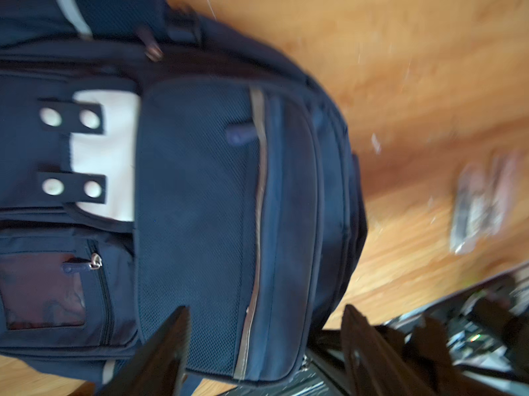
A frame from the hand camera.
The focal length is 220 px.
**Question:** Relative to the bag at column 152, row 180, is the gripper on the left side? Reply YES or NO.
**Answer:** NO

**Question:** In relation to the silver strip at column 256, row 92, is the bag at column 152, row 180 right or left in the image?
**Answer:** left

**Question:** Considering only the image's vertical axis, to reach the bag at column 152, row 180, which way does the silver strip at column 256, row 92 need to move?
**Answer:** down

